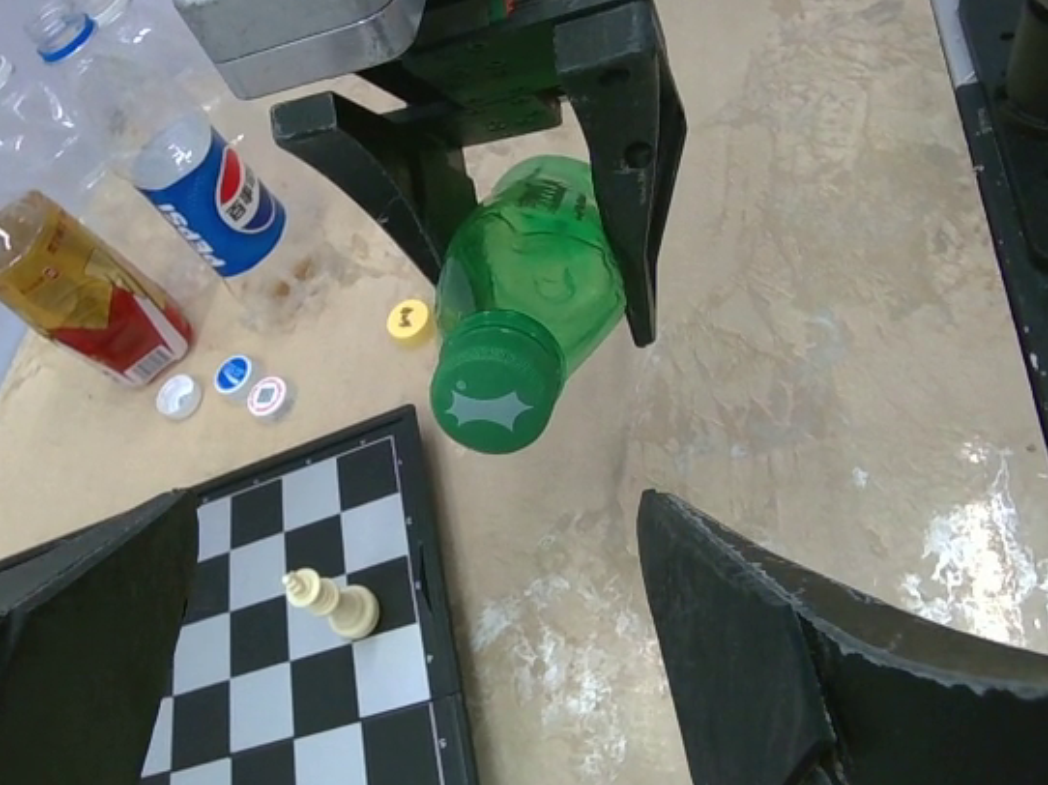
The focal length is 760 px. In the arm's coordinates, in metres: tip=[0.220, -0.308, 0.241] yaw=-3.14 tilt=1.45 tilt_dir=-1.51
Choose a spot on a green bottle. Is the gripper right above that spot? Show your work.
Green bottle: at (528, 292)
Where the gripper would land: (652, 717)
Offset right in the picture ≈ 0.019 m (measured in the arm's xy plane; from this camera angle, the point appears left of the landing spot)
Offset up in the picture ≈ 0.070 m
Picture right, in the arm's axes = (cos(yaw), sin(yaw)) = (cos(-3.14), sin(-3.14)) = (-1.000, -0.002)
Picture up, in the arm's axes = (-sin(yaw), cos(yaw)) = (0.002, -1.000)
Move = offset right × picture right + offset up × picture up = 0.019 × (-1.000, -0.002) + 0.070 × (0.002, -1.000) = (-0.019, -0.070) m
Target = tip + move = (0.220, -0.308) + (-0.019, -0.070) = (0.201, -0.378) m
Length of the move = √((-0.019)² + (-0.070)²) = 0.073 m
Lined up (within 0.02 m)? 0.073 ≥ 0.02, so no
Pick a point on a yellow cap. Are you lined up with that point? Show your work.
Yellow cap: at (408, 325)
Where the gripper would land: (652, 717)
Offset right in the picture ≈ -0.113 m
Offset up in the picture ≈ 0.232 m
Picture right, in the arm's axes = (cos(yaw), sin(yaw)) = (cos(-3.14), sin(-3.14)) = (-1.000, -0.002)
Picture up, in the arm's axes = (-sin(yaw), cos(yaw)) = (0.002, -1.000)
Move = offset right × picture right + offset up × picture up = -0.113 × (-1.000, -0.002) + 0.232 × (0.002, -1.000) = (0.113, -0.232) m
Target = tip + move = (0.220, -0.308) + (0.113, -0.232) = (0.333, -0.540) m
Length of the move = √(0.113² + (-0.232)²) = 0.258 m
Lined up (within 0.02 m)? 0.258 ≥ 0.02, so no
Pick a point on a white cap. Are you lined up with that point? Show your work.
White cap: at (180, 395)
Where the gripper would land: (652, 717)
Offset right in the picture ≈ -0.288 m
Offset up in the picture ≈ 0.225 m
Picture right, in the arm's axes = (cos(yaw), sin(yaw)) = (cos(-3.14), sin(-3.14)) = (-1.000, -0.002)
Picture up, in the arm's axes = (-sin(yaw), cos(yaw)) = (0.002, -1.000)
Move = offset right × picture right + offset up × picture up = -0.288 × (-1.000, -0.002) + 0.225 × (0.002, -1.000) = (0.288, -0.224) m
Target = tip + move = (0.220, -0.308) + (0.288, -0.224) = (0.508, -0.532) m
Length of the move = √(0.288² + (-0.224)²) = 0.365 m
Lined up (within 0.02 m)? 0.365 ≥ 0.02, so no
